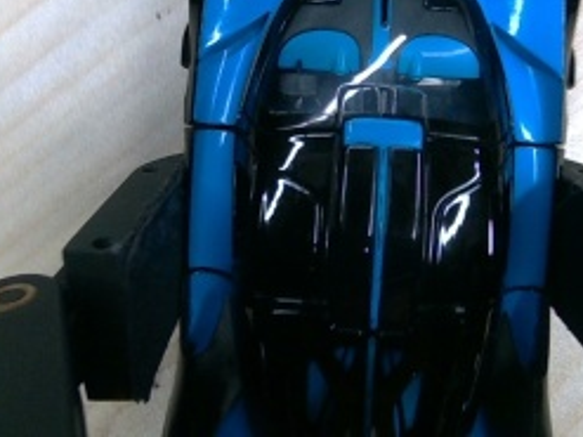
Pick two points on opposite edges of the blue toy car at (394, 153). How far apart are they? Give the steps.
Physical span ≈ 5.9 cm
Endpoints: (186, 146), (561, 160)
Apparent span = sqrt((561 - 186)^2 + (160 - 146)^2) = 375 px
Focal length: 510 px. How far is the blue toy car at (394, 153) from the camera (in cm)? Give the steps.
Depth = focal length * physical span / apparent span = 510 * 5.9 / 375 = 8.0 cm
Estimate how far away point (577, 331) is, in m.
0.078
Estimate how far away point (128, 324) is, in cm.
6.4
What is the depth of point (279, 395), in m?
0.078
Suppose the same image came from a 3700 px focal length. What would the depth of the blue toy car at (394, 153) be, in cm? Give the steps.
Depth = focal length * physical span / apparent span = 3700 * 5.9 / 375 = 58.2 cm
